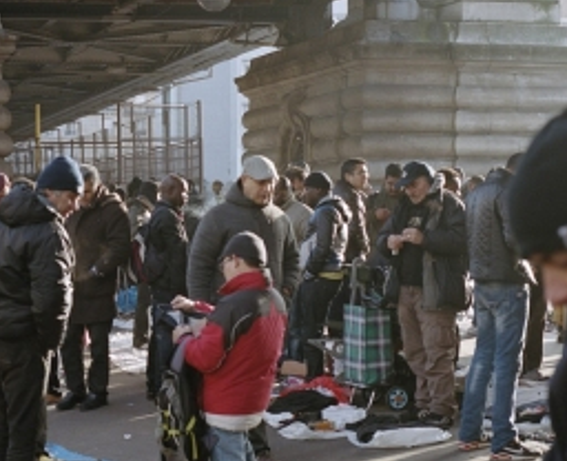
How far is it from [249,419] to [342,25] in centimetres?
1692

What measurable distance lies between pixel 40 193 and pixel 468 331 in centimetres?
1153

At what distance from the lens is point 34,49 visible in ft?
102

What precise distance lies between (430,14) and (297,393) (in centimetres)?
1246

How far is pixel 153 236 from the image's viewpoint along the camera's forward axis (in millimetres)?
12856

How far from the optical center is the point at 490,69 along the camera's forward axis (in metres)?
22.8

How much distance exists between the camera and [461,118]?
889 inches

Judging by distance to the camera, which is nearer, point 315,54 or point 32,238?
point 32,238

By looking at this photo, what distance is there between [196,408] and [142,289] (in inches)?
365

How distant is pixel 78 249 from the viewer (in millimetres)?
12378

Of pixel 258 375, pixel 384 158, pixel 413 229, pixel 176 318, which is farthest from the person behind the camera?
pixel 384 158

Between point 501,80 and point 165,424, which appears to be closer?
point 165,424

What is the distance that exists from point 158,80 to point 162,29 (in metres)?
9.98

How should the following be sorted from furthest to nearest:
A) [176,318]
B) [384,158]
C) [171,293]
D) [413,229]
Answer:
[384,158] → [171,293] → [413,229] → [176,318]

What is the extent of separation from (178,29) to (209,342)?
2378cm

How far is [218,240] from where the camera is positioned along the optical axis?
30.0ft

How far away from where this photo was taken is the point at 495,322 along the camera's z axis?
9710 millimetres

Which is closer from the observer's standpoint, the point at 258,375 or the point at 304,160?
the point at 258,375

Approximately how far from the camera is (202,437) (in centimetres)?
689

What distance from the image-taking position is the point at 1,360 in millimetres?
7412

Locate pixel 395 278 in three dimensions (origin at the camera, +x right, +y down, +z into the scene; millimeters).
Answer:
(918, 393, 11243)

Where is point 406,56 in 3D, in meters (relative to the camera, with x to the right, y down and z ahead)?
(1.99, -2.83, 22.24)

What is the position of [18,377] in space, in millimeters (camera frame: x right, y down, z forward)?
(-1457, 811, 7394)
